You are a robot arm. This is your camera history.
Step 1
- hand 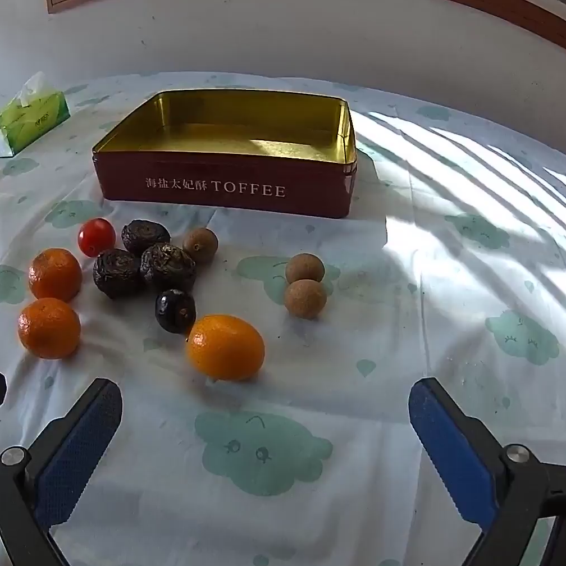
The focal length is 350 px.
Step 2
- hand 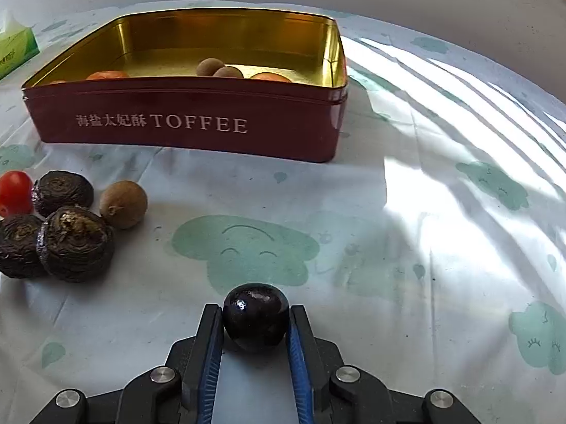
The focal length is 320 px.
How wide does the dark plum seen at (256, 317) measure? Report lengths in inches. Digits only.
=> 1.0
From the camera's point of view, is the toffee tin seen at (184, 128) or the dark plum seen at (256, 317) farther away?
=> toffee tin
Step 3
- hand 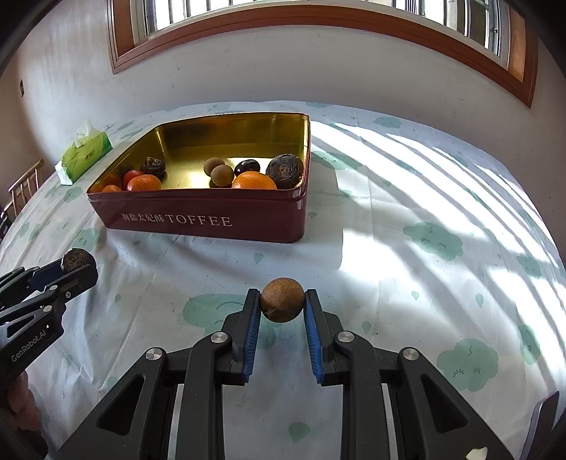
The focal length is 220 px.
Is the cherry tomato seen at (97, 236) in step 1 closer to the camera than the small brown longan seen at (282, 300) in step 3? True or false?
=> False.
